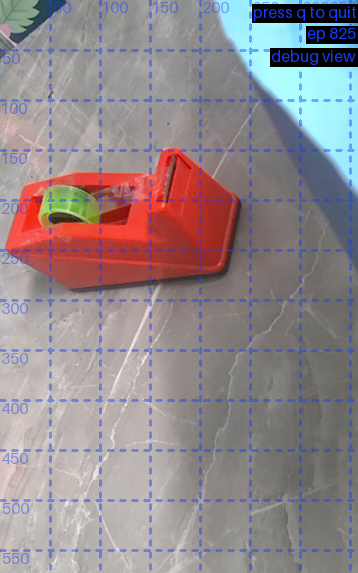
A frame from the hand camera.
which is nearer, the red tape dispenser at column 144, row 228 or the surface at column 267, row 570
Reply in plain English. I'd say the surface at column 267, row 570.
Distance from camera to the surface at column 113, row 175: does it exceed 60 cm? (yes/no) no
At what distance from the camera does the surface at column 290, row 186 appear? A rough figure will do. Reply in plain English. Around 32 cm.
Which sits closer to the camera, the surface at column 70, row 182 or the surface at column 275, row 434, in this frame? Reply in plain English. The surface at column 275, row 434 sits closer.
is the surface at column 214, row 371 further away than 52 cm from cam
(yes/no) no
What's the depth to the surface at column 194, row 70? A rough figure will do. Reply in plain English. 45 cm or so.
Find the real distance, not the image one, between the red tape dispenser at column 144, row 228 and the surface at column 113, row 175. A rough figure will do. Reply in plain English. I get 5 cm.
